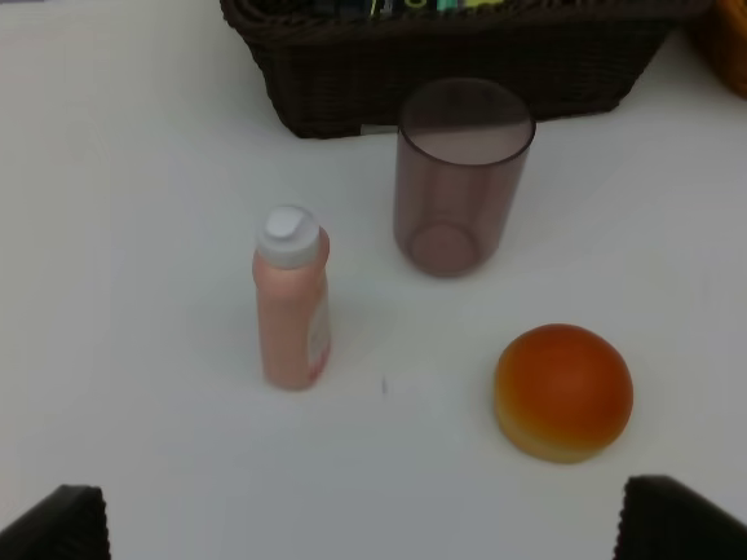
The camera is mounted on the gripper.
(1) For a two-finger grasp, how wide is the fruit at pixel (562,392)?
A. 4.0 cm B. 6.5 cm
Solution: B. 6.5 cm
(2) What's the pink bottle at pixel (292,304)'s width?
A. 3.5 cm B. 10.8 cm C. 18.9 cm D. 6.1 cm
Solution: A. 3.5 cm
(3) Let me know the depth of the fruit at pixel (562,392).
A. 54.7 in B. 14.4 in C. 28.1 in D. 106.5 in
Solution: B. 14.4 in
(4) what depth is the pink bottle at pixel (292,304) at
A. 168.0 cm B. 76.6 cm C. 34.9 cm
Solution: C. 34.9 cm
